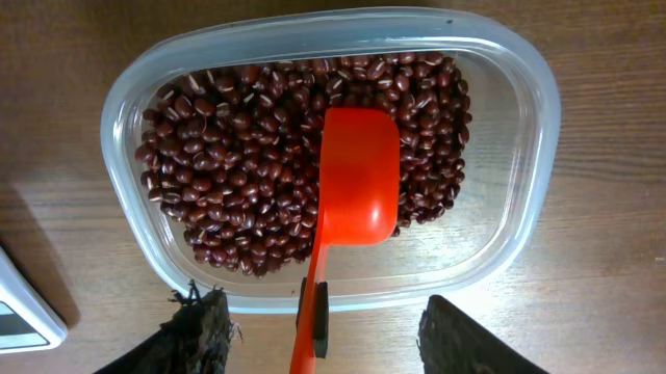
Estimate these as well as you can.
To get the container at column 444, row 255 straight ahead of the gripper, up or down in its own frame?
down

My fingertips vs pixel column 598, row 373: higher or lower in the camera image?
Higher

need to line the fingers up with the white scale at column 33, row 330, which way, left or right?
left

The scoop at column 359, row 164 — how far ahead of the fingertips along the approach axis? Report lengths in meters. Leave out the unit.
0.038

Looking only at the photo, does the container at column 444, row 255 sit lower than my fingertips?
No

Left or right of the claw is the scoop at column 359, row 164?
right

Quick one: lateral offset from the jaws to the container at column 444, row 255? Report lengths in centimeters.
7.9 to the right

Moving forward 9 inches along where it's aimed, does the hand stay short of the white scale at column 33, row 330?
No

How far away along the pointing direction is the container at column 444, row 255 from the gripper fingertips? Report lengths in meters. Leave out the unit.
0.123

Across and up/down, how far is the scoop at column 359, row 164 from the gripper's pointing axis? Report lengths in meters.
0.010 to the right, 0.029 up

